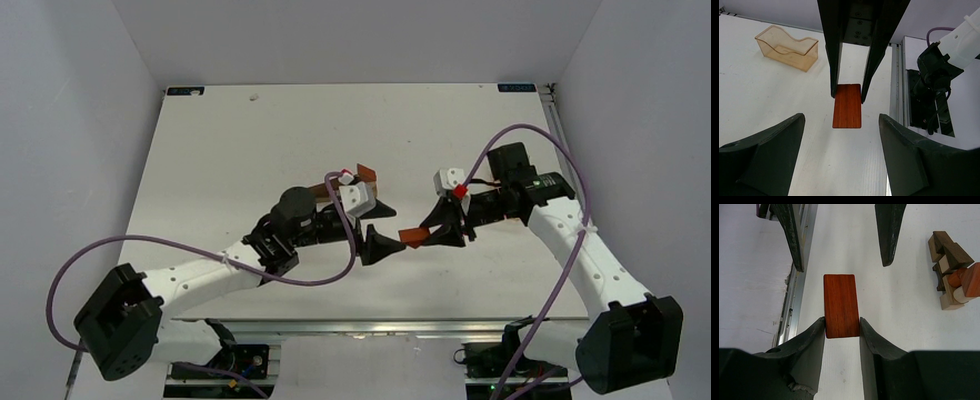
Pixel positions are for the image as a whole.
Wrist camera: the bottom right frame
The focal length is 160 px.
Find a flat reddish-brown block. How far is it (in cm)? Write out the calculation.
Location: (841, 305)
Edges: (838, 274), (843, 337)
Size in the image = √((843 − 838)² + (337 − 274)²) = 63 px
Physical size ≈ 5.9 cm
Depth = focal length × physical size ÷ size in the image = 160 × 5.9 ÷ 63 = 15.0 cm
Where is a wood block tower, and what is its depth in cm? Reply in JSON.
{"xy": [953, 281], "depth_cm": 29.7}
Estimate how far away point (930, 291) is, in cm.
35.4
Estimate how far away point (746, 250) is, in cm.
39.0
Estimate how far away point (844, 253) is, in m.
0.384
